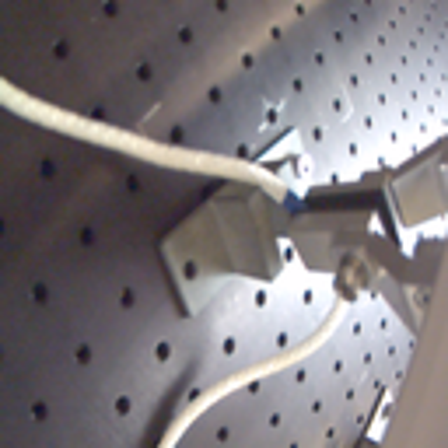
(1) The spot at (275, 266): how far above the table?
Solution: approx. 1 in
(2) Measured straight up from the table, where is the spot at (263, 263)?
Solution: approx. 1 in
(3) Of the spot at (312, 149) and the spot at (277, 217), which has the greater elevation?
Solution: the spot at (277, 217)
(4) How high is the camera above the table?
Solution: approx. 5 in
